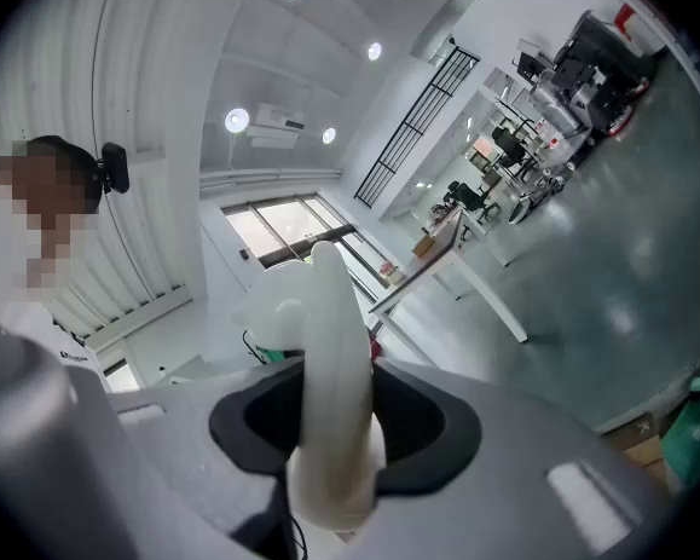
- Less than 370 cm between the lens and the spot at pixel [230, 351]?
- yep
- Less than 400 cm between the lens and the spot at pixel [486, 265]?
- yep
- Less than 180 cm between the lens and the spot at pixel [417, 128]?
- nope
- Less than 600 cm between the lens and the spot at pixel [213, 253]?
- yep
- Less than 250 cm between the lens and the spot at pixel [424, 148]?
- nope
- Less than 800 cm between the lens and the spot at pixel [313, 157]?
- yep
